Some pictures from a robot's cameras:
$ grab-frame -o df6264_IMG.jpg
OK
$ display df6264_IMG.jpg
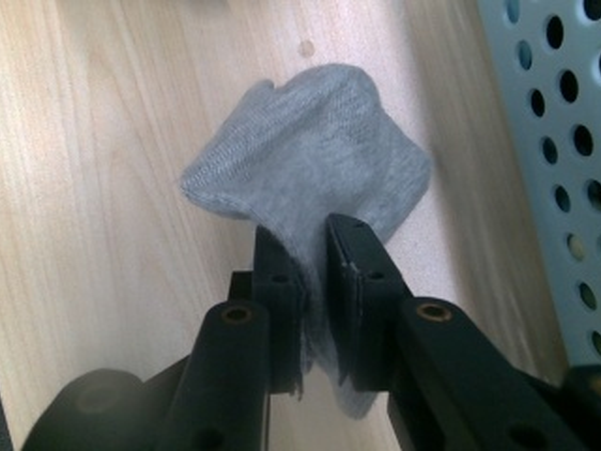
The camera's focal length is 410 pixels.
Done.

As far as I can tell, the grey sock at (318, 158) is 0.112 m from the camera.
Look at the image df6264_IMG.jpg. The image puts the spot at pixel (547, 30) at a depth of 0.116 m.
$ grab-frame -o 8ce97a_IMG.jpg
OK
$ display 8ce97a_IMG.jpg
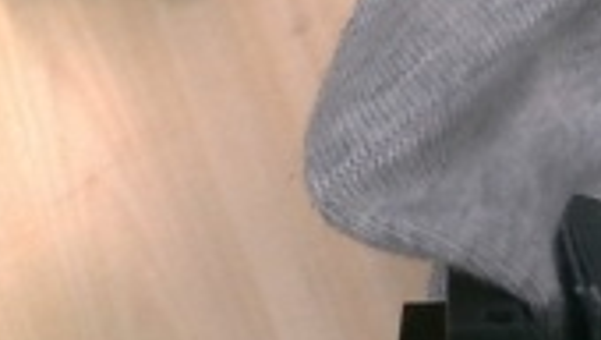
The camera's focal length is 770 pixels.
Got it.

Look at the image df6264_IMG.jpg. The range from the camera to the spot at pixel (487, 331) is 0.151 m.
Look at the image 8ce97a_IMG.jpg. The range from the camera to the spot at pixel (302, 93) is 0.245 m.
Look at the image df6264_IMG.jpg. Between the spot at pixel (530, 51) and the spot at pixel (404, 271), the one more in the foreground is the spot at pixel (530, 51).
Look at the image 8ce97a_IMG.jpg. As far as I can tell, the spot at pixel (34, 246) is 0.267 m from the camera.
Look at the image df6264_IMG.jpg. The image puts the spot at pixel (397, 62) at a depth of 0.151 m.
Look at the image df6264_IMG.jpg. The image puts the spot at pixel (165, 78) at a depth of 0.152 m.
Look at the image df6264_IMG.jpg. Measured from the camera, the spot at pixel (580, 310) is 0.131 m away.
